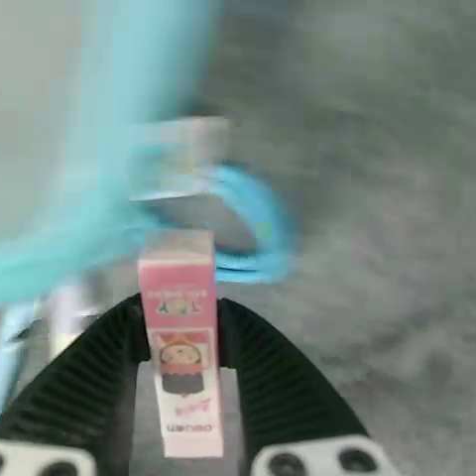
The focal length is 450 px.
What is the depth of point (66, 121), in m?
0.166
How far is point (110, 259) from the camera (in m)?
0.195
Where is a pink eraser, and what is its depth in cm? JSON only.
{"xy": [178, 366], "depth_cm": 12.5}
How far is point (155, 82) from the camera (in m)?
0.159
